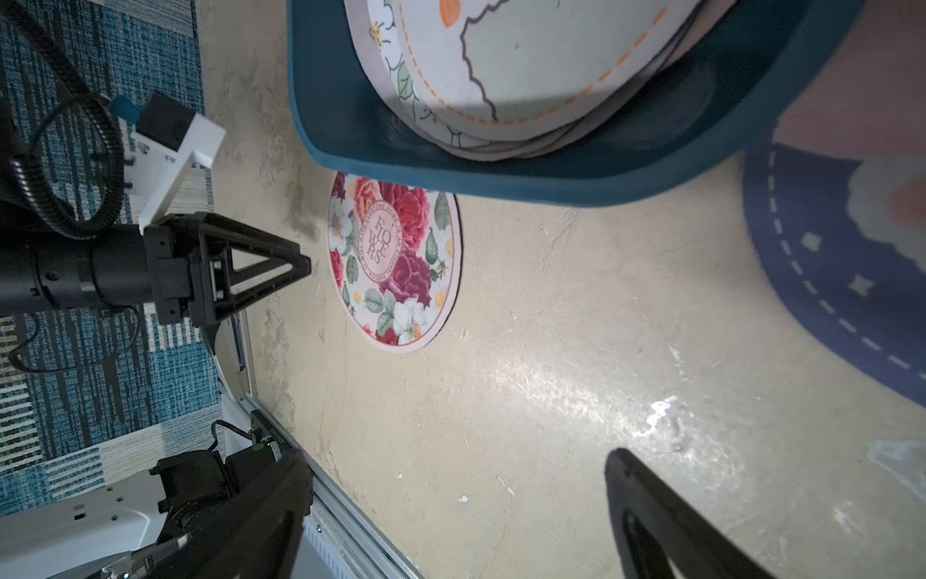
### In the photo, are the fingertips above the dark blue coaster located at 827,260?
No.

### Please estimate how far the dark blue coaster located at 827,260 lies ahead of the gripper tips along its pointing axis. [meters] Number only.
0.049

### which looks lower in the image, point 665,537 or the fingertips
Point 665,537.

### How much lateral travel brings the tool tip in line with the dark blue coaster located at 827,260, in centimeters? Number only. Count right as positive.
+13.5

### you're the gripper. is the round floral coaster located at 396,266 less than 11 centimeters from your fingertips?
No.

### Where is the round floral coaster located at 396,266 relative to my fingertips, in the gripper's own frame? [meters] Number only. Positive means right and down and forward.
(-0.055, +0.023, +0.197)

